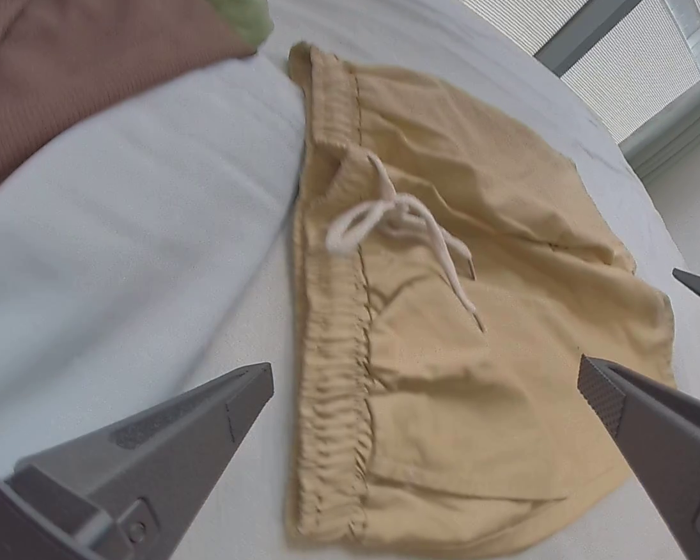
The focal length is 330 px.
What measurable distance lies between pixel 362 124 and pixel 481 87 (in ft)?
1.11

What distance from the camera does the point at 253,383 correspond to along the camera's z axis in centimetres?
9.5

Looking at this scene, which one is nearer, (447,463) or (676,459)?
(676,459)

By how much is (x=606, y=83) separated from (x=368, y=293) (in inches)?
66.83

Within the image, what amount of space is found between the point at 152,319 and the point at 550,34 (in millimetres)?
1611

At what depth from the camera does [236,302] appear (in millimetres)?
148

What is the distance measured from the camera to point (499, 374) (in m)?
0.18

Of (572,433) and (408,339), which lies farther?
(572,433)

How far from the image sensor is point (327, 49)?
25.9 cm

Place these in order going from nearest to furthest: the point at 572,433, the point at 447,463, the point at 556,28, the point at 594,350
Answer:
the point at 447,463 → the point at 572,433 → the point at 594,350 → the point at 556,28

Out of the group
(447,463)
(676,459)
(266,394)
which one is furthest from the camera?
(447,463)

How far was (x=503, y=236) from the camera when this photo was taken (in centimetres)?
23.0

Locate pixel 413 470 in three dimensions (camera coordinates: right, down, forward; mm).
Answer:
(24, 86, 141)

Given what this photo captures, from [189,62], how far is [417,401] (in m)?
0.20

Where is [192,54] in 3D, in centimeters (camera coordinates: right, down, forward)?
(-8.7, -11.0, 14.1)

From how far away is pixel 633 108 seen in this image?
1.13 metres

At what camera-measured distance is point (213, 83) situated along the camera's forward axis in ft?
0.48

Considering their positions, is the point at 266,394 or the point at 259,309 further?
the point at 259,309

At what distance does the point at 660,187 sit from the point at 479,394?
2151 millimetres

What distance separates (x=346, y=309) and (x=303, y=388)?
0.133ft

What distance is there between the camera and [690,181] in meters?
1.19

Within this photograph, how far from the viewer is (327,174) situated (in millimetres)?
174

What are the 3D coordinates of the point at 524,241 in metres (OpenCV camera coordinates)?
(0.138, -0.027, 0.240)
